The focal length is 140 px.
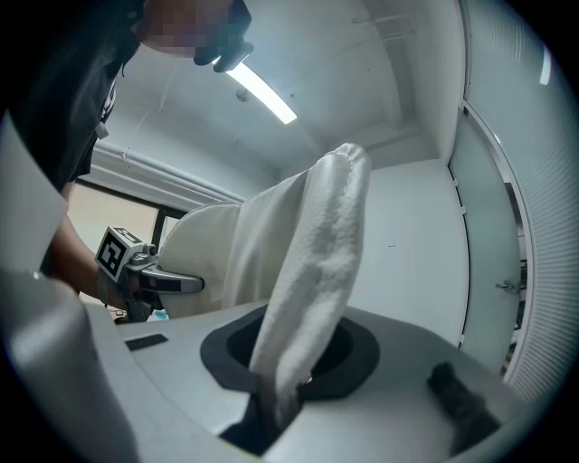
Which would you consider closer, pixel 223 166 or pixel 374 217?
pixel 374 217

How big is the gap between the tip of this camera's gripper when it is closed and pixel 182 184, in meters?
2.34

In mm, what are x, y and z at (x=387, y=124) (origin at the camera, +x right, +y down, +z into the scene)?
(1740, -1912, 1756)

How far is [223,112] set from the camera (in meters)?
1.78

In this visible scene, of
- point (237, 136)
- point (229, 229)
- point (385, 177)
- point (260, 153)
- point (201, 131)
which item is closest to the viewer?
point (229, 229)

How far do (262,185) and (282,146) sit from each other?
97.9 cm

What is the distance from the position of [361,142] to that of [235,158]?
7.999 feet

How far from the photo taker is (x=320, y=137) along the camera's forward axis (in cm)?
233.8

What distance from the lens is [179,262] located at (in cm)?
17.8

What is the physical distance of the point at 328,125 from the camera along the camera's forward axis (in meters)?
2.08

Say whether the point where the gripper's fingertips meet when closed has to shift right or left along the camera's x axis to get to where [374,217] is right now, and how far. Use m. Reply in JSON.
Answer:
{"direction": "right", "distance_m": 1.142}

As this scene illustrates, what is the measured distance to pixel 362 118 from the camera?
1837 millimetres

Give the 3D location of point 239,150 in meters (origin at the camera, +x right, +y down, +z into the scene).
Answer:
(-1.075, -1.700, 2.539)

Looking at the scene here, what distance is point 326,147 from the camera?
255.8 cm

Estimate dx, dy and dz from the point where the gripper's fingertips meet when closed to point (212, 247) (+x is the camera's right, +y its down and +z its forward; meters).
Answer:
(-0.118, -0.027, 0.094)

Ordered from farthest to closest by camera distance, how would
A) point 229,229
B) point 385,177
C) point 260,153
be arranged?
point 260,153, point 385,177, point 229,229

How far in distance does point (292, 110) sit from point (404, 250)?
217.2 cm

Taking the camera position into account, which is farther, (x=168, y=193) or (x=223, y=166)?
(x=223, y=166)

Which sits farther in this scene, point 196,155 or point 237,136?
point 237,136

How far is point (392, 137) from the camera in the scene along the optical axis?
65.98 inches

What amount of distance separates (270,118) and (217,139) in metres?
1.10

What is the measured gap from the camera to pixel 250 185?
108.83 inches

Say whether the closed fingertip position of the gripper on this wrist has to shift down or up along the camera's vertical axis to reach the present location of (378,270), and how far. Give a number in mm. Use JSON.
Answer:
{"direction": "down", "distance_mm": 446}

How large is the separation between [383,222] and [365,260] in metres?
0.55

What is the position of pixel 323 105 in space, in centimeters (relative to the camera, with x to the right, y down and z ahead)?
(54.0, -205.4, 172.7)

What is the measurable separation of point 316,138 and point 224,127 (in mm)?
1775

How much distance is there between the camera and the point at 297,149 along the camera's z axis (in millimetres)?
2642
